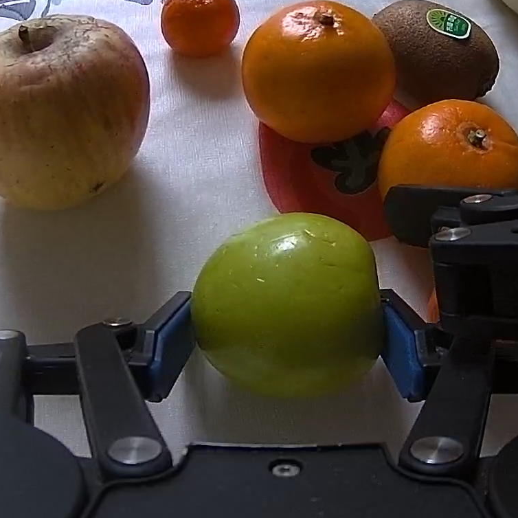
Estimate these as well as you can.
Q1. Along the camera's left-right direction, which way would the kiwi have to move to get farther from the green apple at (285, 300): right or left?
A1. right

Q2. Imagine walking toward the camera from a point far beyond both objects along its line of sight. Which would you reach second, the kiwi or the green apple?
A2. the green apple

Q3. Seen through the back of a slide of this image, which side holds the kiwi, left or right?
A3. left

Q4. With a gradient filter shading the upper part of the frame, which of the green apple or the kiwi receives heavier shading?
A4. the kiwi

